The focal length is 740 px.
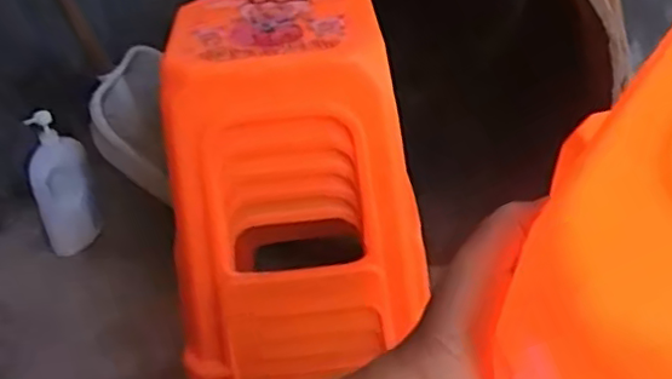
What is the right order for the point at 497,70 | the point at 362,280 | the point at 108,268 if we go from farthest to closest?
the point at 497,70
the point at 108,268
the point at 362,280

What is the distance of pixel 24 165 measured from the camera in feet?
4.66

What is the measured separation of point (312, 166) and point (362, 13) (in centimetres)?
20.6

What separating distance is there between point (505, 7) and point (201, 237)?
3.268 feet

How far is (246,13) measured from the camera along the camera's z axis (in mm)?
970

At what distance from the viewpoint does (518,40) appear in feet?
5.55

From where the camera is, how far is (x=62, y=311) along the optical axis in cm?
134.9

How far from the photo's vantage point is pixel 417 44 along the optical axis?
1767 mm

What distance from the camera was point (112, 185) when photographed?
4.860 feet

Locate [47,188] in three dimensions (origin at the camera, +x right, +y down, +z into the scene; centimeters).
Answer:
(-54.5, -0.2, 141.4)

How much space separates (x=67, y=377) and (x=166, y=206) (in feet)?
1.23

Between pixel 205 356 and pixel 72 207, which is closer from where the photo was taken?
pixel 205 356

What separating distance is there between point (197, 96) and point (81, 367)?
26.64 inches

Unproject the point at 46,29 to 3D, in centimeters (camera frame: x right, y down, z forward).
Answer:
(-58.3, -32.2, 151.1)

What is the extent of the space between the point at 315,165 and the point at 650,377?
2.153ft

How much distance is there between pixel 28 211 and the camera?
5.168 ft

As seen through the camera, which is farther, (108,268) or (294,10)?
(108,268)

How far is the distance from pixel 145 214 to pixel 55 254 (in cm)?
20.9

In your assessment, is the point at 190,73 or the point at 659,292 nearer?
the point at 659,292

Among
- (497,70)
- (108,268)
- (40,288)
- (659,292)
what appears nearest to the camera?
(659,292)

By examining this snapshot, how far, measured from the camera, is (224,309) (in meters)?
0.98

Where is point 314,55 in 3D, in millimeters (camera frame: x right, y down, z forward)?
(-25, -157, 861)

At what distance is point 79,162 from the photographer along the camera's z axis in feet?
4.60
